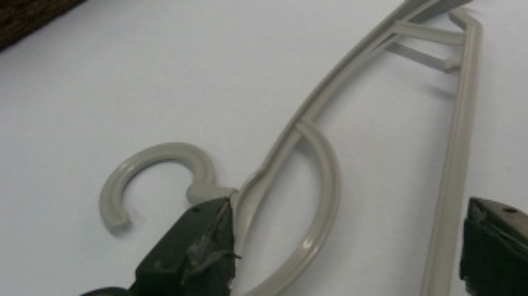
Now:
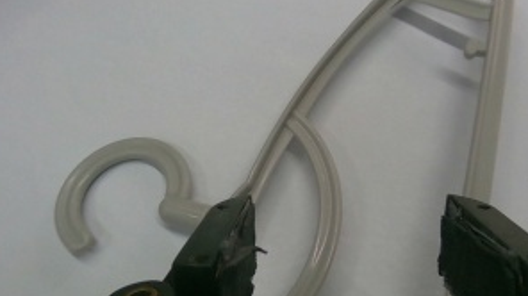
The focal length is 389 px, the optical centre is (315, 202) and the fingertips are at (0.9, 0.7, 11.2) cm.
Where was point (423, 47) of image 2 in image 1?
[410, 71]
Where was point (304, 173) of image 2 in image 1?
[309, 166]
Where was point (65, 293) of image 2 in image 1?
[101, 264]
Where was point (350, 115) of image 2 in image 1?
[349, 120]
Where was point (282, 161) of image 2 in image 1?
[291, 156]
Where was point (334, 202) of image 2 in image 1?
[334, 188]
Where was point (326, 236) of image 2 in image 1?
[324, 218]
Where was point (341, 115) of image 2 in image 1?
[342, 123]
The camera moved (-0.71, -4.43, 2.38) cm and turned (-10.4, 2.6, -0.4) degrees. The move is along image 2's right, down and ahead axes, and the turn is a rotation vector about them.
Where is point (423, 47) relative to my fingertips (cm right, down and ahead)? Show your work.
Same point in image 1: (410, 71)
Lens distortion: small
With the camera's turn undone = (410, 71) rotated by (10.4, -2.6, 0.4) degrees = (400, -11)
Parallax in y = -11 - 47 = -58 px
Pixels from centre = -11 - 202 = -213 px
Depth = (focal length * move down - pixels from centre * move ahead) / parallax = (389 * (-4.43) - (-213) * 2.38) / (-58) = (-1723.27 - (-506.94)) / (-58) = -1216.33 / (-58) = 21.0 cm
Right of the camera = (x - centre x) * depth / focal length = (423 - 315) * 21.0 / 389 = 5.8 cm
Down from the camera = (y - centre y) * depth / focal length = (47 - 202) * 21.0 / 389 = -8.4 cm
Offset = (right, down, depth) - fingertips = (5.8, -8.4, 21.0) - (0.9, 0.7, 11.2) = (4.9, -9.1, 9.8) cm
Between the fingers? no
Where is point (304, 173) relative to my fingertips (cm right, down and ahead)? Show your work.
Same point in image 1: (309, 166)
Lens distortion: small
With the camera's turn undone = (309, 166) rotated by (10.4, -2.6, 0.4) degrees = (291, 93)
Parallax in y = 93 - 173 = -80 px
Pixels from centre = 93 - 202 = -109 px
Depth = (focal length * move down - pixels from centre * move ahead) / parallax = (389 * (-4.43) - (-109) * 2.38) / (-80) = (-1723.27 - (-259.42)) / (-80) = -1463.85 / (-80) = 18.3 cm
Right of the camera = (x - centre x) * depth / focal length = (304 - 315) * 18.3 / 389 = -0.5 cm
Down from the camera = (y - centre y) * depth / focal length = (173 - 202) * 18.3 / 389 = -1.4 cm
Offset = (right, down, depth) - fingertips = (-0.5, -1.4, 18.3) - (0.9, 0.7, 11.2) = (-1.4, -2.1, 7.1) cm
Between the fingers? no
